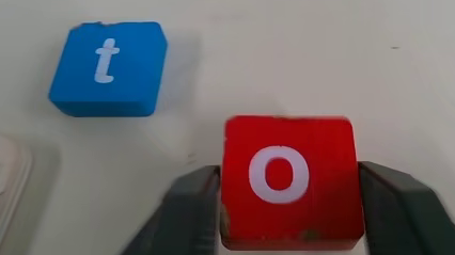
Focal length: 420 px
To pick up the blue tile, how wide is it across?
3.3 cm, roughly.

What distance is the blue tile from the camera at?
13.4 cm or so.

